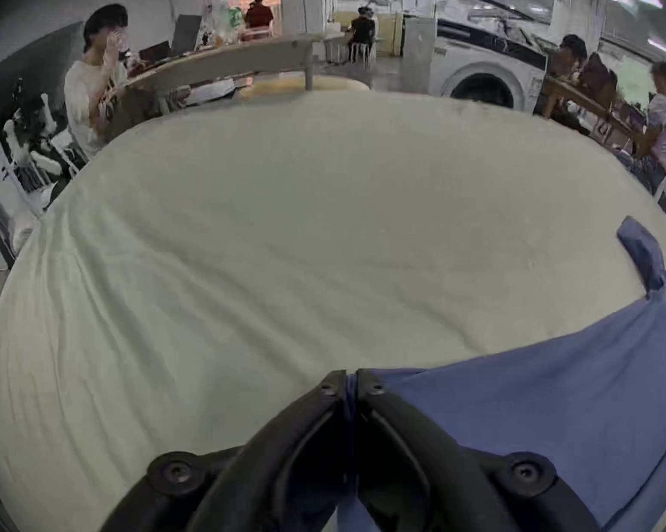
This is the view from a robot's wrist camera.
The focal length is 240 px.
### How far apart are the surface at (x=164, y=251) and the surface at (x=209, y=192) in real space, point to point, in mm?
~98 mm

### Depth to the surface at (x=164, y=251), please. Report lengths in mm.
Somewhere near 216 mm.

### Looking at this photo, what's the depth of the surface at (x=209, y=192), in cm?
I'd estimate 27.3 cm.

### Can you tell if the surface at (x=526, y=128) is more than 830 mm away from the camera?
No

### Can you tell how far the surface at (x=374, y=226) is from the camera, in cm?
I'd say 22.6 cm.

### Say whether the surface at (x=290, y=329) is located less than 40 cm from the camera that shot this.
Yes

